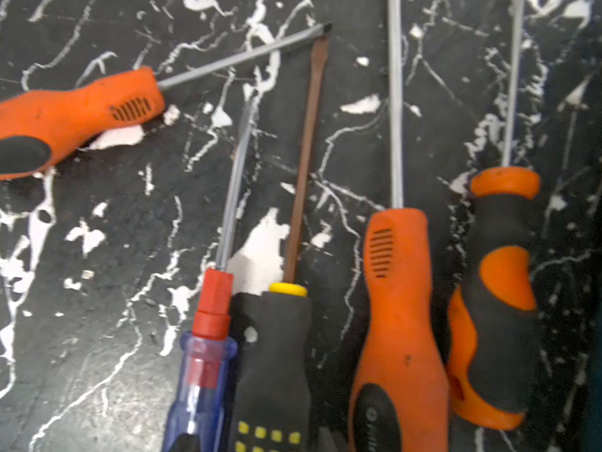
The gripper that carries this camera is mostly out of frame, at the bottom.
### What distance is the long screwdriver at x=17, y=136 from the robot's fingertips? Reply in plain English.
I estimate 134 mm.

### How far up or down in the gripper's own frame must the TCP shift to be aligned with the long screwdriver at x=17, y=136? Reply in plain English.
In gripper coordinates, the vertical correction needed to align with the long screwdriver at x=17, y=136 is 69 mm up.

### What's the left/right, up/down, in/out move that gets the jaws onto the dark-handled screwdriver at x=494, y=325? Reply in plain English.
74 mm to the right, 22 mm up and 25 mm forward to get there.

